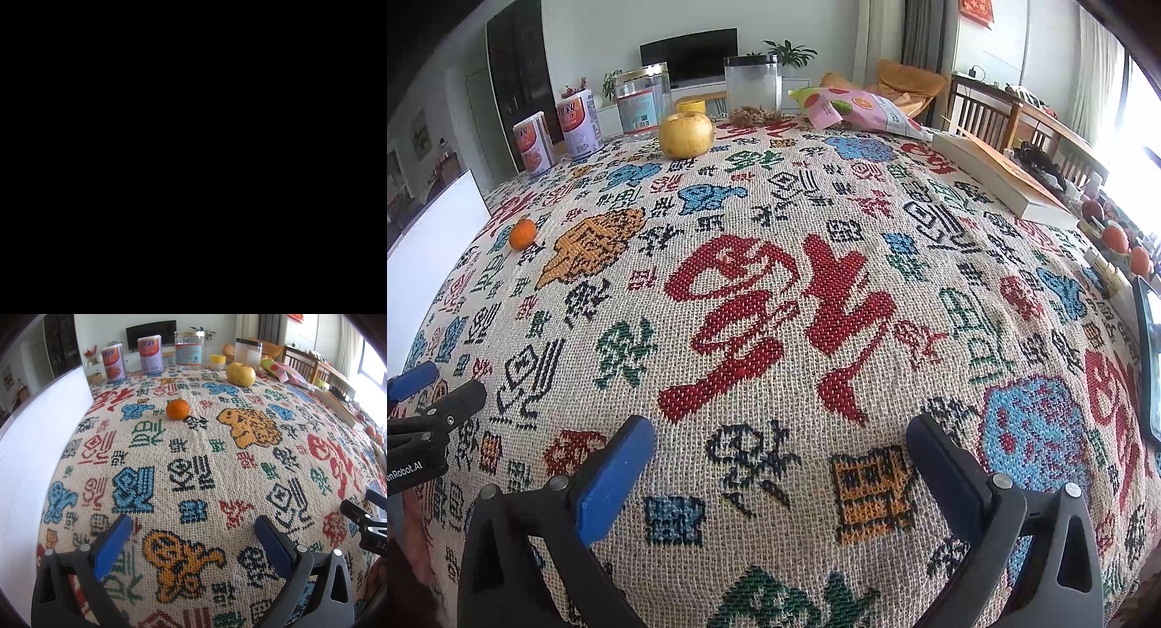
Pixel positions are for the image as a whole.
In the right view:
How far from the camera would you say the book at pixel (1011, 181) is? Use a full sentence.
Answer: The book at pixel (1011, 181) has a depth from the camera of 8.5 inches.
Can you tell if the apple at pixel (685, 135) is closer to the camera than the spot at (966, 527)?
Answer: No.
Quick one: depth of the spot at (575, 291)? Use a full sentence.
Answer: From the viewpoint of this photo, the spot at (575, 291) is 6.2 inches away.
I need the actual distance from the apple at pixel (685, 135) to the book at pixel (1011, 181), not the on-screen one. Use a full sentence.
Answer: The segment joining the apple at pixel (685, 135) and the book at pixel (1011, 181) has a length of 13.9 inches.
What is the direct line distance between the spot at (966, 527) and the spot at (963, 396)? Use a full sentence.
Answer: The straight-line distance between the spot at (966, 527) and the spot at (963, 396) is 2.8 inches.
